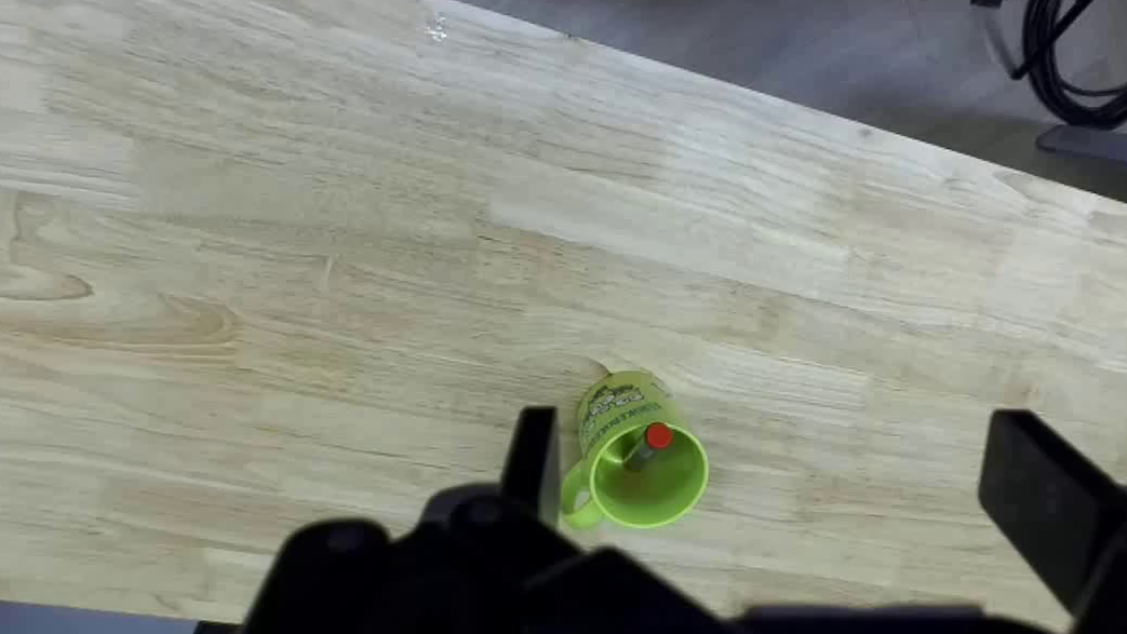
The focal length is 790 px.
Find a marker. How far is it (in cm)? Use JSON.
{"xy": [654, 441], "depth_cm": 52.5}
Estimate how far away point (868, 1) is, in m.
1.439
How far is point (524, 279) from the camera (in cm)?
59.1
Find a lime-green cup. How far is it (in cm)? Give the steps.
Location: (645, 495)
Opposite edges: (634, 372), (634, 527)
Span in the image = 527 - 372 = 155 px
Actual span ≈ 12.0 cm
Depth = focal length · actual span / span in the image = 790 · 12.0 / 155 = 61.2 cm
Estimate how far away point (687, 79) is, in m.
0.561
